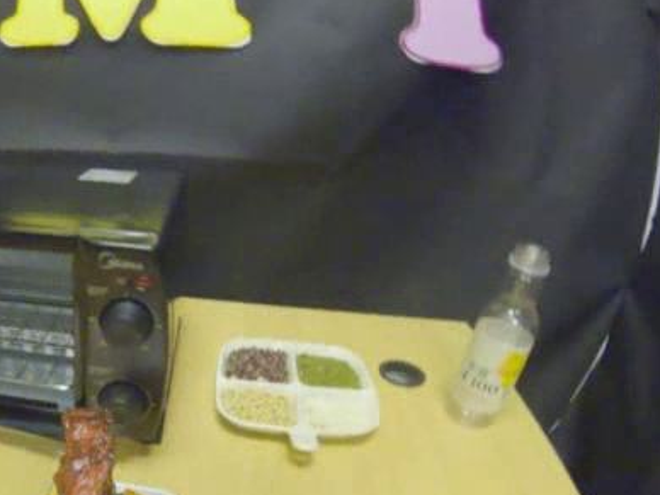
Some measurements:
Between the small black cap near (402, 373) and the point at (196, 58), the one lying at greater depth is the point at (196, 58).
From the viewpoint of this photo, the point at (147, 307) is 33.5 centimeters away.
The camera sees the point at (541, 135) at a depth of 80.5 centimeters.
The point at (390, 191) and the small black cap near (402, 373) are 32.5 centimeters apart.
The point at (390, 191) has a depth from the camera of 79.6 centimeters.
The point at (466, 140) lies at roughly 78.7 centimeters from the camera.
